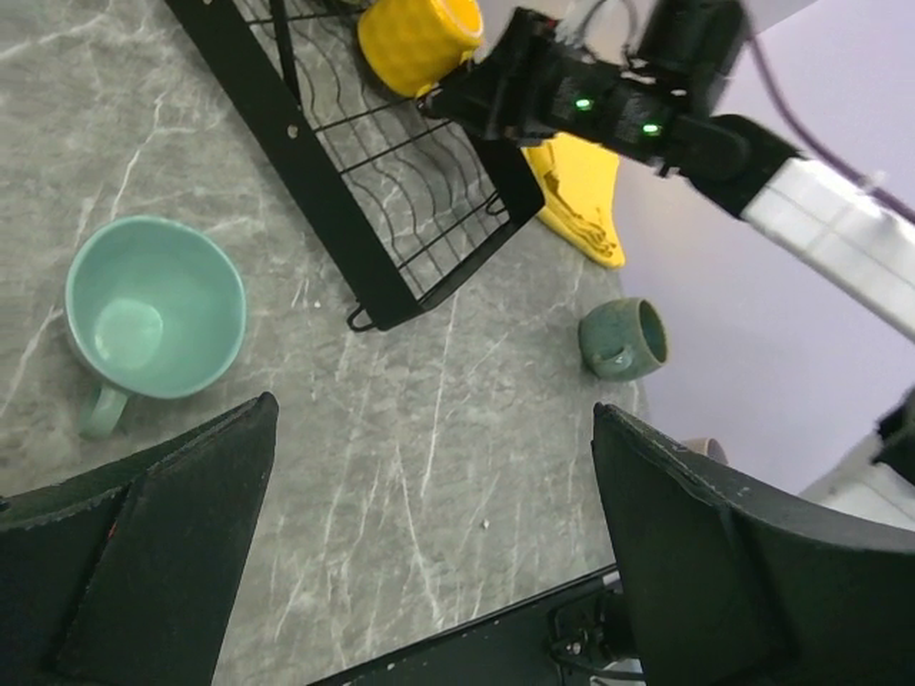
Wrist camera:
### If you set aside whichever of the glossy yellow mug near (x=415, y=42) and the teal-glazed mug near (x=153, y=299) is farther from the camera, is the teal-glazed mug near (x=153, y=299) what remains?
yes

### If the glossy yellow mug near (x=415, y=42) were pushed straight toward the teal-glazed mug near (x=153, y=299), which way would it move from the camera's view, left or right?
left

### If this were one lens of a stereo pair, which would show the larger disparity between left and right images: the teal-glazed mug near (x=153, y=299) or the glossy yellow mug near (x=415, y=42)?
the teal-glazed mug

### For a loop over y counting up from 0 in top-left-origin pixel coordinates, which is reached first, the teal-glazed mug near (x=153, y=299) or the glossy yellow mug near (x=415, y=42)?
the glossy yellow mug

### Suppose the photo is turned upside down. Does the teal-glazed mug near (x=153, y=299) end up nearer the top than the glossy yellow mug near (x=415, y=42)?
yes

